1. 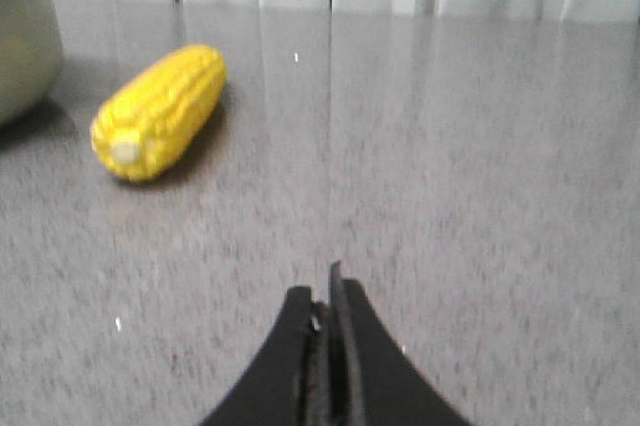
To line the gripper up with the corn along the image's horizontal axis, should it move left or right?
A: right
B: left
B
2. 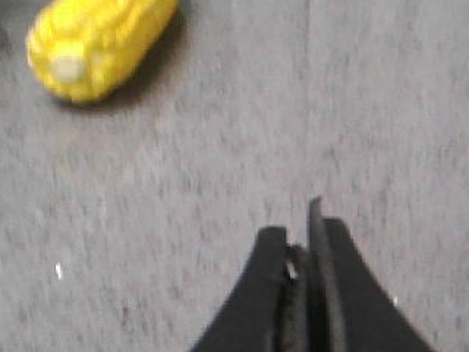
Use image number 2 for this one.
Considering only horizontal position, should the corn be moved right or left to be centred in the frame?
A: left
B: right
B
